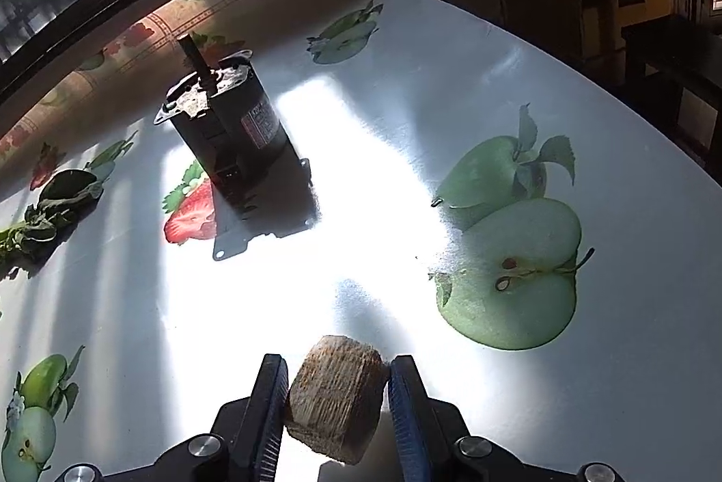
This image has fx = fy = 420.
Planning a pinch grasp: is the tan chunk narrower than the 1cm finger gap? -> No.
